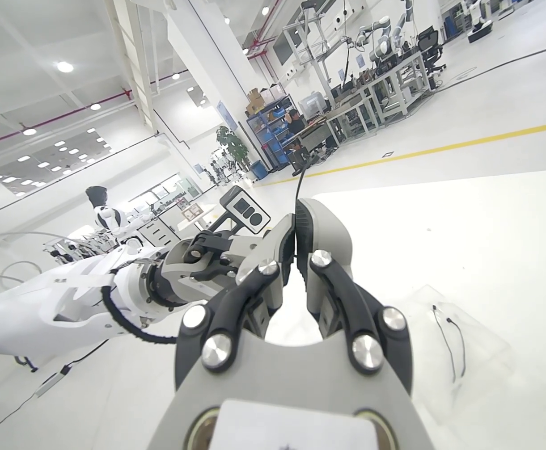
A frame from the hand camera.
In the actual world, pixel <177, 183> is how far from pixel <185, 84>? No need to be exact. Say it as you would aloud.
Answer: ten feet
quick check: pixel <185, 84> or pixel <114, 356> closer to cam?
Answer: pixel <114, 356>
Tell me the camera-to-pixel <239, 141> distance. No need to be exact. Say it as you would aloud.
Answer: seventeen feet
